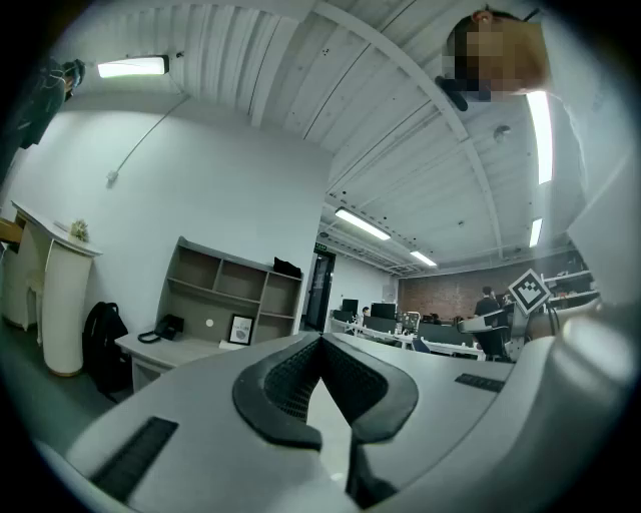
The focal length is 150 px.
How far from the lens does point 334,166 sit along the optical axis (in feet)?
6.251

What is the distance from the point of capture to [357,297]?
4593 millimetres

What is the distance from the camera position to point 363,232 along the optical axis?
339.1 cm

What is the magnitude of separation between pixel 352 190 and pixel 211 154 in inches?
77.36

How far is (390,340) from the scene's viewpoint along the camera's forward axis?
2.803 meters

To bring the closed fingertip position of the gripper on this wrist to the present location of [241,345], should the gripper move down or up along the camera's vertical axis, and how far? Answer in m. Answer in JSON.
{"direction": "down", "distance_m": 0.564}

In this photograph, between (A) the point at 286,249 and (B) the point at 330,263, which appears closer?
(A) the point at 286,249

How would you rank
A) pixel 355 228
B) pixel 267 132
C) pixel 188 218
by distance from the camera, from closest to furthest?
pixel 188 218, pixel 267 132, pixel 355 228

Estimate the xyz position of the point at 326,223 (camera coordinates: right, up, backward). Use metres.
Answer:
(0.155, 0.692, -3.175)

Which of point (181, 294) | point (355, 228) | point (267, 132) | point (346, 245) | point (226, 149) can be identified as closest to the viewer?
point (181, 294)

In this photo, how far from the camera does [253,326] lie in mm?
957

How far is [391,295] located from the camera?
206.98 inches

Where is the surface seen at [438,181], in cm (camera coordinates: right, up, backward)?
(166.9, 104.0, -164.6)

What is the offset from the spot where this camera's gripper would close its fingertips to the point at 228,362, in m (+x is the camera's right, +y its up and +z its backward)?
(-0.053, 0.000, 0.050)

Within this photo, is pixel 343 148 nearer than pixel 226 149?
No

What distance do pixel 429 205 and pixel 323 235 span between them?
213.5 cm

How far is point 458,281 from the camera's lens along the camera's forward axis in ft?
11.620

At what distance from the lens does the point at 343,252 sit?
14.325ft

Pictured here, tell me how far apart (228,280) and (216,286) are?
147mm

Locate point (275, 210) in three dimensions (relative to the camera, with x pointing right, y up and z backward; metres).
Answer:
(-0.362, 0.382, -1.212)

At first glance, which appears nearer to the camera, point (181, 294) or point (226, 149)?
point (181, 294)

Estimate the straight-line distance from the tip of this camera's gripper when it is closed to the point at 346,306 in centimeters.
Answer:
387.7

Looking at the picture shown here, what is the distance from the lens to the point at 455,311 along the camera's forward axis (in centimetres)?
335.4

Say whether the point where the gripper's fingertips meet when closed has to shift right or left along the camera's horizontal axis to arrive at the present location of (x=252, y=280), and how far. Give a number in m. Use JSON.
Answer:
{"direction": "left", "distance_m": 0.489}

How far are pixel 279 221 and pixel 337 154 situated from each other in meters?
1.263

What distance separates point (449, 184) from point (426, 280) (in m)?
3.799

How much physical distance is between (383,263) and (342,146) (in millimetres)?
4033
